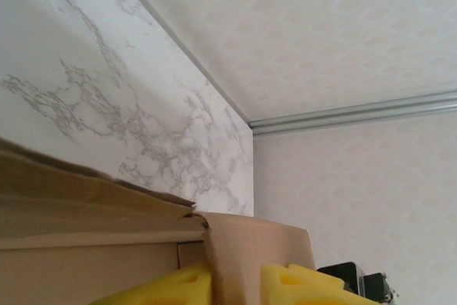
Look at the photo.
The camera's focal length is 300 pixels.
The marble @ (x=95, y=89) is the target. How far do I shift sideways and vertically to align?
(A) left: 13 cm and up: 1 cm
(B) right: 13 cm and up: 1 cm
(A)

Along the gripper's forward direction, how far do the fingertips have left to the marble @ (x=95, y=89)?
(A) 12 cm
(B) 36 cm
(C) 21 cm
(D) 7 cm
(C)

